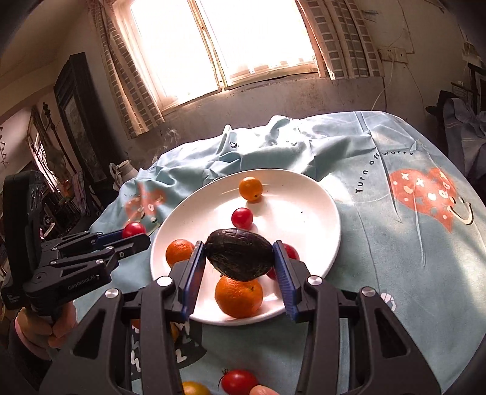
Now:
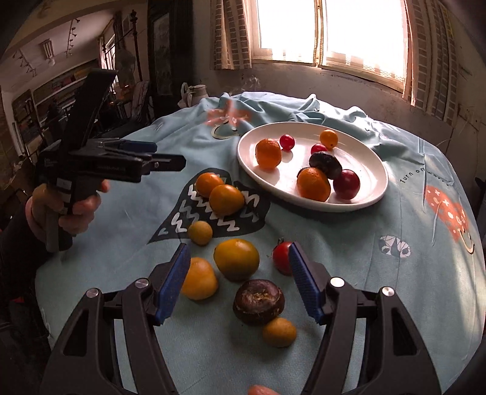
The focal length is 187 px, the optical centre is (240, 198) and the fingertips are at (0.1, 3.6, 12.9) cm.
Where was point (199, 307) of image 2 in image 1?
out of view
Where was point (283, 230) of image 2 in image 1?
[224, 355]
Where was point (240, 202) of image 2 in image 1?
[176, 330]
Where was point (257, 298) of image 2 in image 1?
out of view
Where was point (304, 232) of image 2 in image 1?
[246, 352]
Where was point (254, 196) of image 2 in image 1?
[184, 323]
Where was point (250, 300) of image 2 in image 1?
out of view
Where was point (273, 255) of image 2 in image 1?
[221, 387]
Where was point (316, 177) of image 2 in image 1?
[236, 293]
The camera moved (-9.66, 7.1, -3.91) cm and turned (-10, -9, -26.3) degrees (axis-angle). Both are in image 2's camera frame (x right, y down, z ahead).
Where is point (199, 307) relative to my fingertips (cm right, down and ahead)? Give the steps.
Same point in image 1: out of view, so can't triangulate
Depth by eye ≈ 14.5 cm
Right of the camera ≈ -3.7 cm
Down from the camera ≈ 9.9 cm
Offset = (right, down, depth) - fingertips = (-3.7, 9.9, 14.5) - (0.1, 3.6, 12.9) = (-3.8, 6.3, 1.6) cm
Between the fingers? no
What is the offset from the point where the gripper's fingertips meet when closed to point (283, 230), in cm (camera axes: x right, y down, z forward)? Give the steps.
Same point in image 1: (224, 355)
Lens distortion: too large to triangulate
Depth by eye ≈ 19.5 cm
Right of the camera = (x - centre x) · depth / focal length = (283 - 240) · 19.5 / 187 = 4.5 cm
Down from the camera = (y - centre y) · depth / focal length = (230 - 198) · 19.5 / 187 = 3.3 cm
Offset = (right, down, depth) - fingertips = (4.5, 3.3, 19.5) - (0.1, 3.6, 12.9) = (4.4, -0.3, 6.6) cm
Between the fingers? no
